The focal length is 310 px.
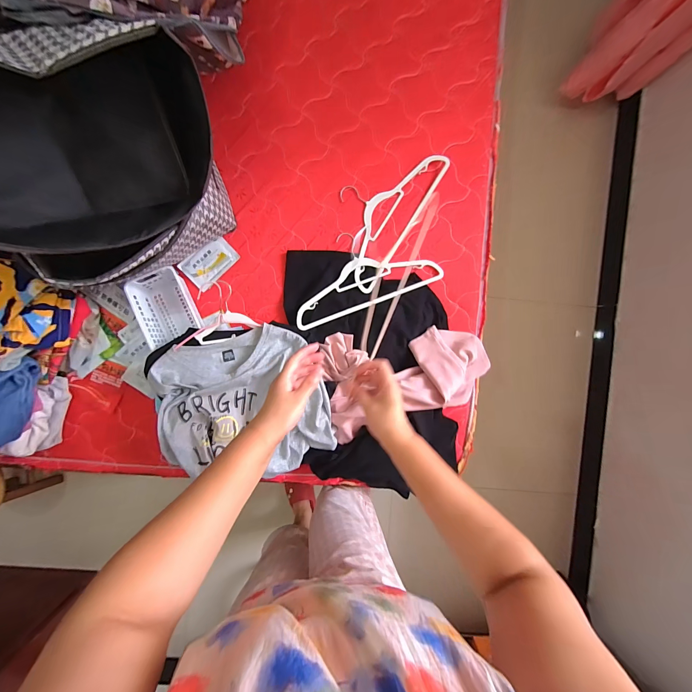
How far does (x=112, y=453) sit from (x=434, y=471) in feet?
2.819

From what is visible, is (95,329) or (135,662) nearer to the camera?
(135,662)

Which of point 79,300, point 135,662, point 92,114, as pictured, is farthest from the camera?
point 79,300

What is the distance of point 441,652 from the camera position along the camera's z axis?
0.257 meters

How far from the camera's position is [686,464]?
0.898 metres

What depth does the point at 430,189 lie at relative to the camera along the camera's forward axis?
0.804 metres

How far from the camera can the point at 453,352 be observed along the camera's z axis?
783 mm

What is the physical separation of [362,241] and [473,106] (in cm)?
46.2

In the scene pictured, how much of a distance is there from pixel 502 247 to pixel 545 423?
0.827 meters

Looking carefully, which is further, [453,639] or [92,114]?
[92,114]

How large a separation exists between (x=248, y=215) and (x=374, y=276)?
1.199 ft

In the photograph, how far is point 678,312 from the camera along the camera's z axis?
98.2 cm

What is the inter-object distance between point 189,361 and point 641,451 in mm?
1430

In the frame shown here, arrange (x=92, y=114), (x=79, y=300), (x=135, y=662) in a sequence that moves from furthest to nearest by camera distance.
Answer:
(x=79, y=300)
(x=92, y=114)
(x=135, y=662)

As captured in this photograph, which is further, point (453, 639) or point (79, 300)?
point (79, 300)

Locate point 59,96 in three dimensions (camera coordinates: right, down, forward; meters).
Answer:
(-0.491, -0.428, 0.524)

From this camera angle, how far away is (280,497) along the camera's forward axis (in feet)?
4.292

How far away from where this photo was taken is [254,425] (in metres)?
0.404

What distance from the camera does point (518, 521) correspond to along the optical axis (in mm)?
1332

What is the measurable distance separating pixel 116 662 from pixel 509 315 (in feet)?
5.240

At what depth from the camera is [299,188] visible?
0.805 metres

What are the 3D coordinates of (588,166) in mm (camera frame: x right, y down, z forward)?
(1003, -744, 1263)

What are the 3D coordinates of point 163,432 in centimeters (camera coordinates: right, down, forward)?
(-41.2, 19.6, 69.0)
